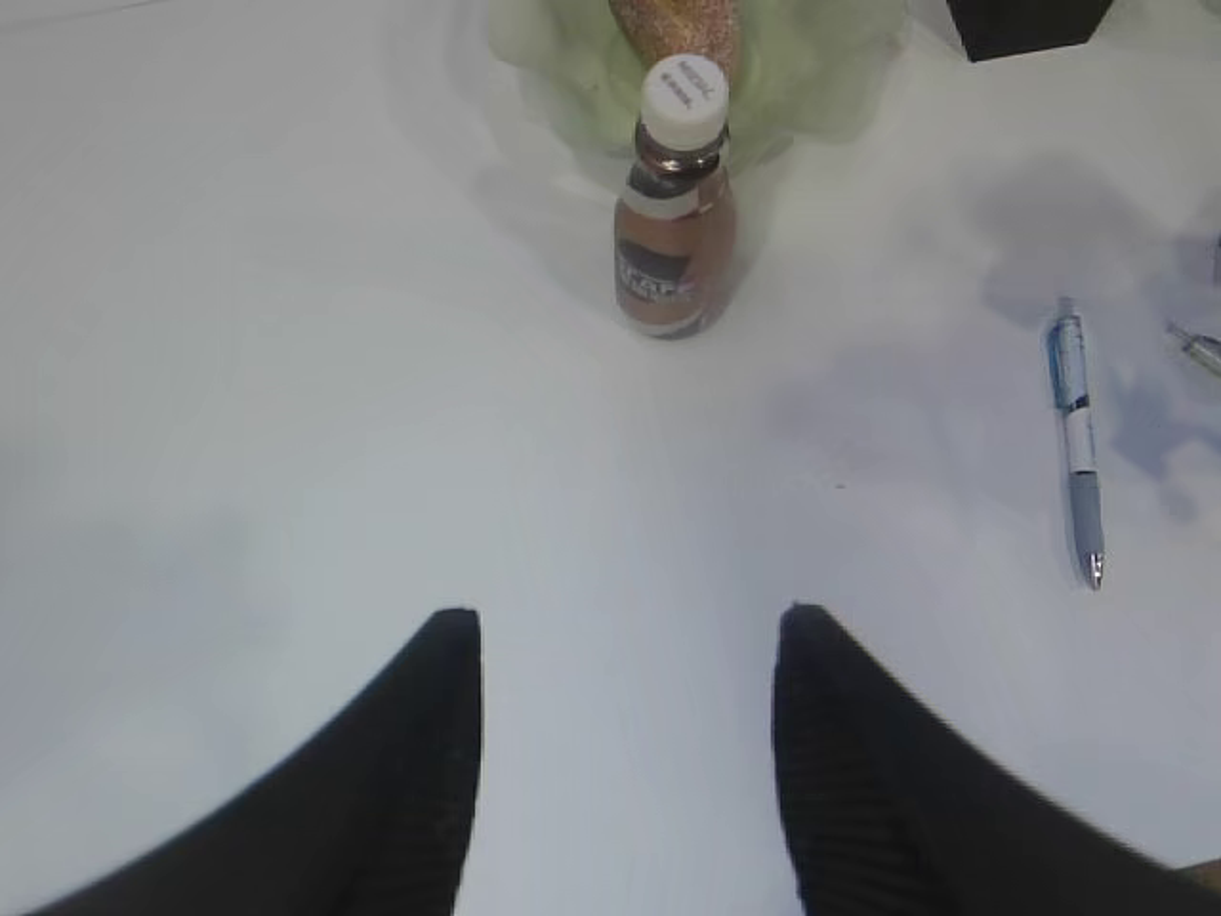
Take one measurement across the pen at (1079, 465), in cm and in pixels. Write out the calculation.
Real span ≈ 15.0 cm
Edge pixels: (1061, 301), (1093, 589)
Span in the image = sqrt((1093 - 1061)^2 + (589 - 301)^2) = 290 px
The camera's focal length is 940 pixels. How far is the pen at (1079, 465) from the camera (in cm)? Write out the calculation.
Depth = focal length * real span / span in the image = 940 * 15.0 / 290 = 48.6 cm
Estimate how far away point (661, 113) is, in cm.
34.4
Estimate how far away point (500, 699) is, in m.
0.433
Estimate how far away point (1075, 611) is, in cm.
44.0
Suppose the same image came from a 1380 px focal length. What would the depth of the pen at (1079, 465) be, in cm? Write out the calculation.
Depth = focal length * real span / span in the image = 1380 * 15.0 / 290 = 71.4 cm
